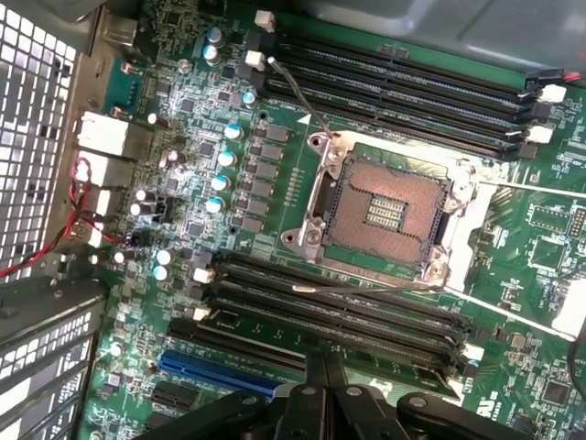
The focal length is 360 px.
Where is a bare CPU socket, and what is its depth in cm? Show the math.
Position in the image: (389, 206)
Edge pixels: (333, 199), (437, 226)
Apparent size = √((437 - 333)² + (226 - 199)²) = 107 px
True size ≈ 5.9 cm
Distance = focal length · true size / apparent size = 360 · 5.9 / 107 = 19.9 cm
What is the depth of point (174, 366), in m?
0.205
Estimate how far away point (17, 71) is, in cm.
14.0
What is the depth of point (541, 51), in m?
0.170
